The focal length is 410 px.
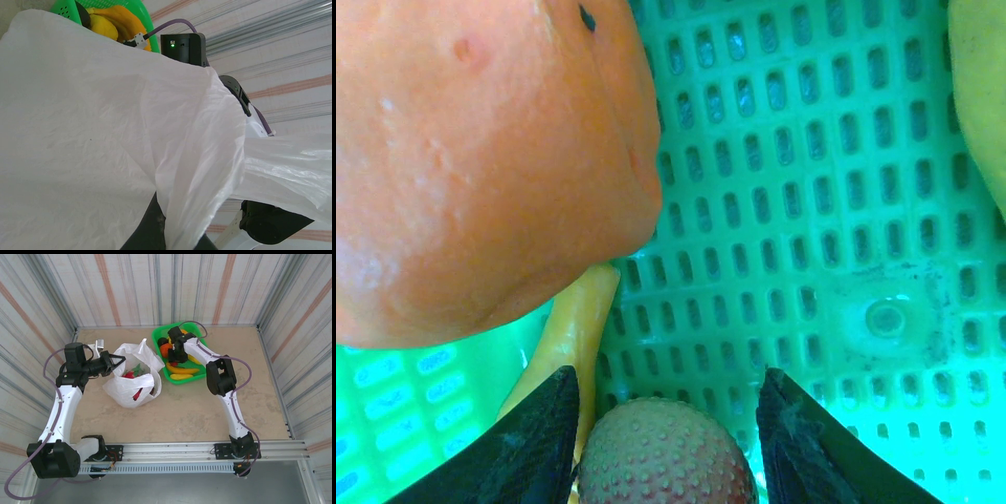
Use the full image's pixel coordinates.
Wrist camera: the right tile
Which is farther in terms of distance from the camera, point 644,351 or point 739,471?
point 644,351

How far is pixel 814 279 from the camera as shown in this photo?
0.303 ft

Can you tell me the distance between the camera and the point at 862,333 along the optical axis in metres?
0.092

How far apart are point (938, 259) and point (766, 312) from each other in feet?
0.124

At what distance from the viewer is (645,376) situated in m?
0.107

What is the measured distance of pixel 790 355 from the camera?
97mm

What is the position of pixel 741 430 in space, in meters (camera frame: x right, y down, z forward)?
(0.019, 0.046, 0.104)

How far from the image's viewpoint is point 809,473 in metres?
0.066

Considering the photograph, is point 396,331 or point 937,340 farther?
point 937,340

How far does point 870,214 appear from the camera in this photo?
8.7 cm

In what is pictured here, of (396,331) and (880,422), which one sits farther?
(880,422)

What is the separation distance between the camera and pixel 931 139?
0.270 feet

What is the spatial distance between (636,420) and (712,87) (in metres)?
0.072

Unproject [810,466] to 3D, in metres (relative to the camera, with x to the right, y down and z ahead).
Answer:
(0.023, 0.035, 0.067)

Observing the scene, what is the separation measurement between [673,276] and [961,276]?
62 mm

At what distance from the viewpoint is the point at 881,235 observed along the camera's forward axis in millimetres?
88

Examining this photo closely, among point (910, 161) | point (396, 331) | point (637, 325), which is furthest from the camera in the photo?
point (637, 325)

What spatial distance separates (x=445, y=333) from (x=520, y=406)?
0.073 ft

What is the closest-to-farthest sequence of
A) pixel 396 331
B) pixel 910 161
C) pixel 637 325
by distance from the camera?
pixel 396 331
pixel 910 161
pixel 637 325

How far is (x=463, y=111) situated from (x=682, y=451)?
2.69 inches

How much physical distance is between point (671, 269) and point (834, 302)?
0.125 feet

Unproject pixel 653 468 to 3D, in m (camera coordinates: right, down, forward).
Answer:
(-0.003, 0.040, 0.075)

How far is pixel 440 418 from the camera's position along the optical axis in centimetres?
9.7
